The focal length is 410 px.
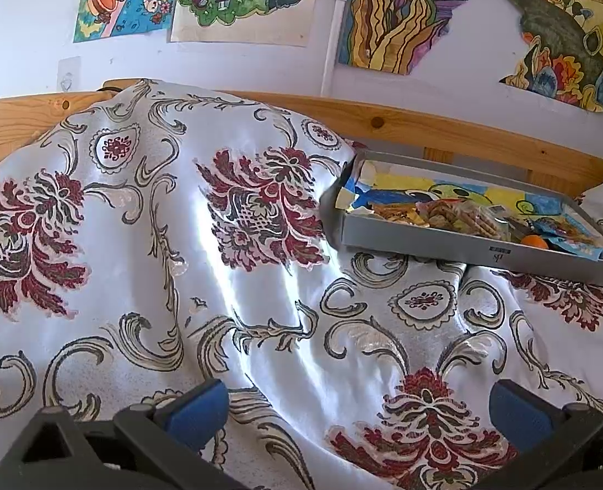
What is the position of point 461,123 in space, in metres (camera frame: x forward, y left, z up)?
(0.607, -0.252, 0.203)

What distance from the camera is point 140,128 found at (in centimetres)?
42.4

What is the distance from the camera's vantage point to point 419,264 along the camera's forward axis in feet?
1.40

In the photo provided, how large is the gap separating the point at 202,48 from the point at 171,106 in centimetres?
29.0

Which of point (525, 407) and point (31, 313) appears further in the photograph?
point (31, 313)

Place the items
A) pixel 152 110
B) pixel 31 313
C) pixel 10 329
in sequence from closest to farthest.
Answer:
pixel 10 329
pixel 31 313
pixel 152 110

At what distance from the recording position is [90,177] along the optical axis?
0.37 meters

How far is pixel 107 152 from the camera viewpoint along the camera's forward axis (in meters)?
0.41

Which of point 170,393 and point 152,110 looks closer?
point 170,393

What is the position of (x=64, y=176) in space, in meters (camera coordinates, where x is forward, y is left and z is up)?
(0.346, 0.232, 0.070)

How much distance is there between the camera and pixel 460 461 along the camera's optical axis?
23.3 centimetres

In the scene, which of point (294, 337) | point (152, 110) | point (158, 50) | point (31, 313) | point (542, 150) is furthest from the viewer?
point (158, 50)

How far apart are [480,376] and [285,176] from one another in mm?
292

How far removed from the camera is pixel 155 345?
0.28 m

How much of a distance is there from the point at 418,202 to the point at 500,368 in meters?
0.28

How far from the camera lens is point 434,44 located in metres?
0.63

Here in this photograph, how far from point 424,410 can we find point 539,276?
0.22 metres

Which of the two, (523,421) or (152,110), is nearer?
(523,421)

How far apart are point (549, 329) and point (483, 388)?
0.10m

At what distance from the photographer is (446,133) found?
614mm

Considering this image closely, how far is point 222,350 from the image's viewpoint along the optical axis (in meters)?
0.26

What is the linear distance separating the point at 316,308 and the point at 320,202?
0.14 metres

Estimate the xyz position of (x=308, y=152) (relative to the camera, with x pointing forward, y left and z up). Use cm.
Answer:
(50.2, -0.7, 11.5)
